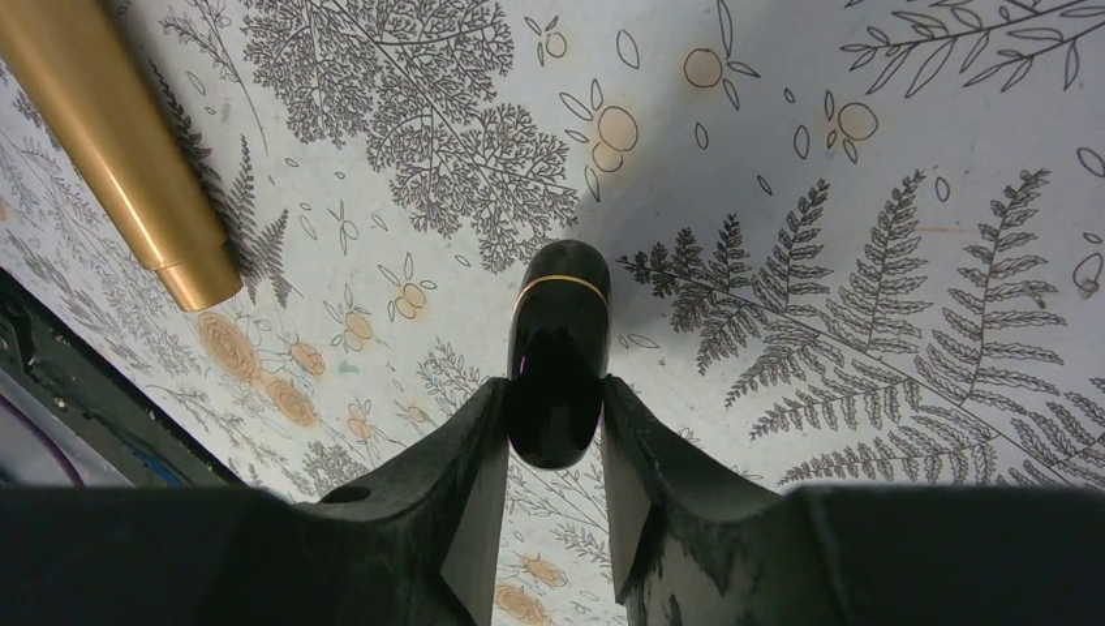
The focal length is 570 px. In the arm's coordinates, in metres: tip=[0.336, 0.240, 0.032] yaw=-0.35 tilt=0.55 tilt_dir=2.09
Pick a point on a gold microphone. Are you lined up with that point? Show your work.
Gold microphone: pixel (63, 48)
Where the gripper would land: (554, 388)
Error right in the picture: about -0.169 m
Error up in the picture: about 0.078 m
Picture right, in the arm's axes = (cos(yaw), sin(yaw)) = (cos(-0.35), sin(-0.35)) = (0.939, -0.343)
Picture up, in the arm's axes = (-sin(yaw), cos(yaw)) = (0.343, 0.939)
Move = error right * picture right + error up * picture up = -0.169 * (0.939, -0.343) + 0.078 * (0.343, 0.939) = (-0.132, 0.131) m
New position = tip + move = (0.336, 0.240) + (-0.132, 0.131) = (0.204, 0.371) m
Length of the move = sqrt((-0.132)^2 + 0.131^2) = 0.186 m
Lined up (within 0.02 m)? 0.186 >= 0.02, so no
